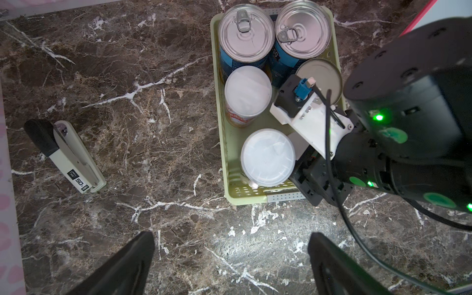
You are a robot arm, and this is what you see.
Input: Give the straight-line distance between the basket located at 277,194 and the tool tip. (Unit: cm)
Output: 18.1 cm
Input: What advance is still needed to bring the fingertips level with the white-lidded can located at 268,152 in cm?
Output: 11.6 cm
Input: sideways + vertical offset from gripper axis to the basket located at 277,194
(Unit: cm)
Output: right 7.4 cm, down 9.0 cm
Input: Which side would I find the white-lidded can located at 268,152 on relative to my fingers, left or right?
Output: right
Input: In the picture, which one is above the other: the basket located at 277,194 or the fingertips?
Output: the basket located at 277,194
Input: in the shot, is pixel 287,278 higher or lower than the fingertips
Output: lower
